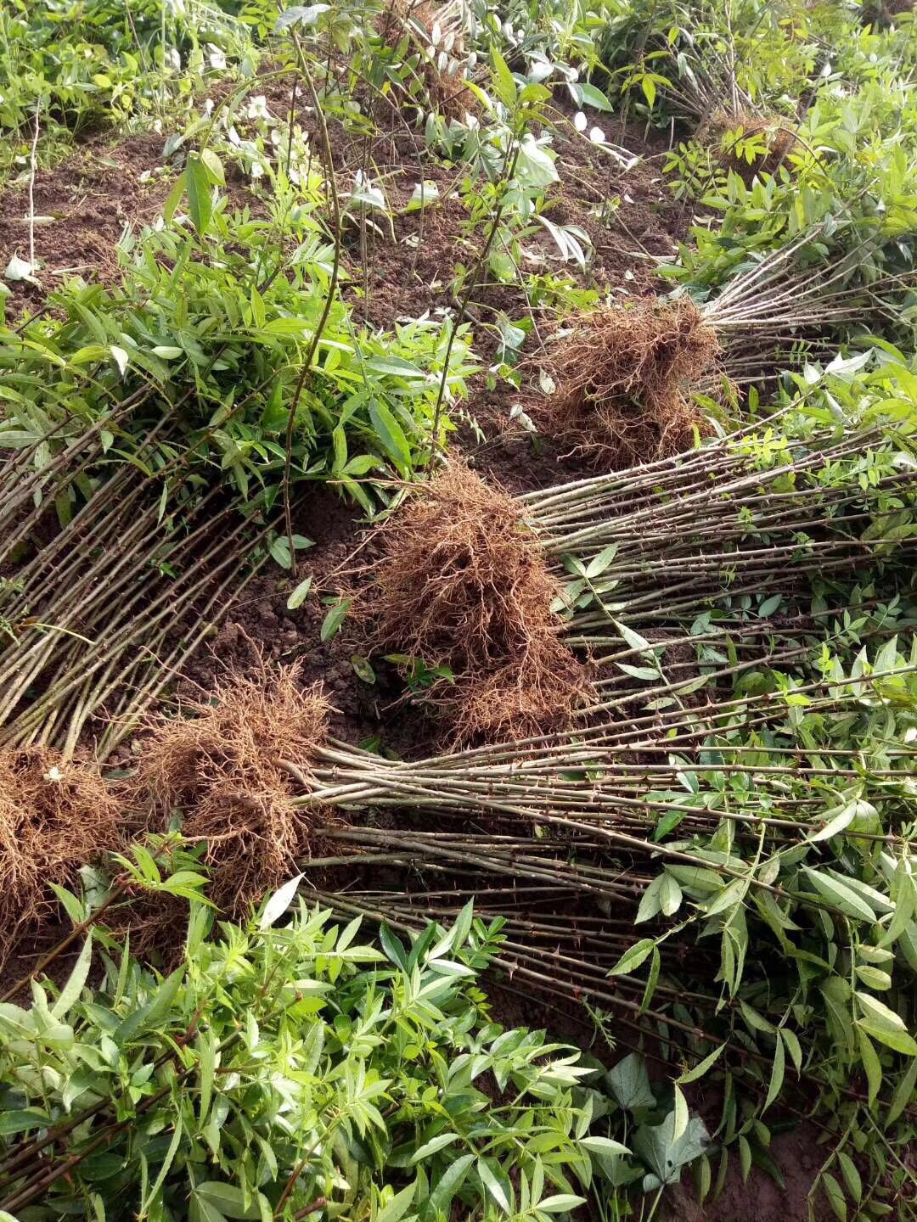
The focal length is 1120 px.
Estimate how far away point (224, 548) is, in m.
1.314
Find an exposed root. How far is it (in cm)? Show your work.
Pixel: (475, 608)
Edges: (422, 489), (530, 733)
Size in the image = √((530 − 422)² + (733 − 489)²) = 267 px
Real size ≈ 28.9 cm
Depth = focal length × real size / size in the image = 1120 × 28.9 / 267 = 121.2 cm
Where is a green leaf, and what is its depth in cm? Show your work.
Pixel: (75, 980)
Edges: (58, 1017), (92, 932)
Size in the image = √((92 − 58)² + (1017 − 932)²) = 92 px
Real size ≈ 7.4 cm
Depth = focal length × real size / size in the image = 1120 × 7.4 / 92 = 90.1 cm
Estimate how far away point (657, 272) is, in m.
1.814
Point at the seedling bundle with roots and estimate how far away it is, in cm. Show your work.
Pixel: (688, 353)
Edges: (550, 419), (900, 285)
Size in the image = √((900 − 550)² + (419 − 285)²) = 375 px
Real size ≈ 50.5 cm
Depth = focal length × real size / size in the image = 1120 × 50.5 / 375 = 150.8 cm
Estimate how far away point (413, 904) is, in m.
1.097
